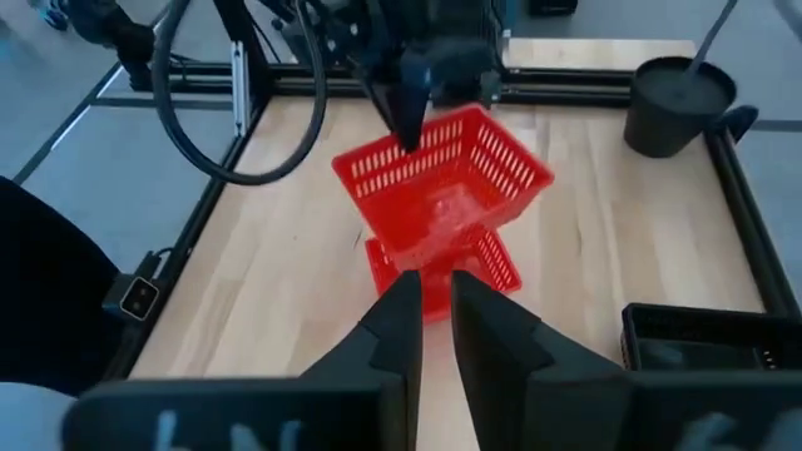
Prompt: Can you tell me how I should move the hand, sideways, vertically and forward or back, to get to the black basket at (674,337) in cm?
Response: 27.4 right, then 20.0 down, then 25.7 forward

